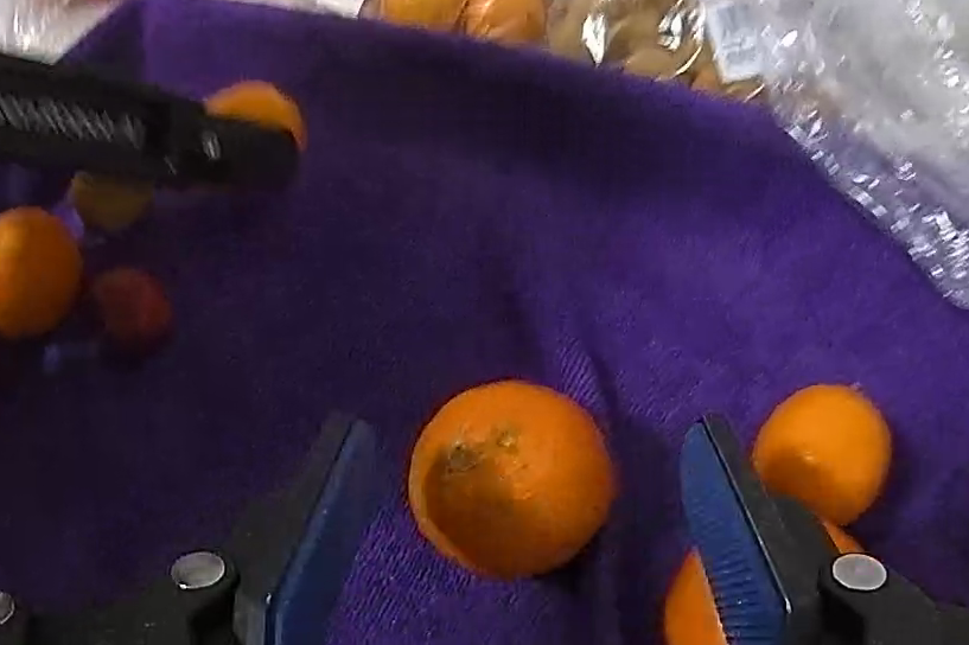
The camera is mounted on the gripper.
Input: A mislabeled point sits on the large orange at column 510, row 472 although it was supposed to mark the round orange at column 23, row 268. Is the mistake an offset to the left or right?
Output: right
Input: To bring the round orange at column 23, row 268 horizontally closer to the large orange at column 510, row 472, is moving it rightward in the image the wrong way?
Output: no
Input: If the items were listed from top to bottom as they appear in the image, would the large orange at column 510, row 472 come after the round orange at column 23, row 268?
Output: yes
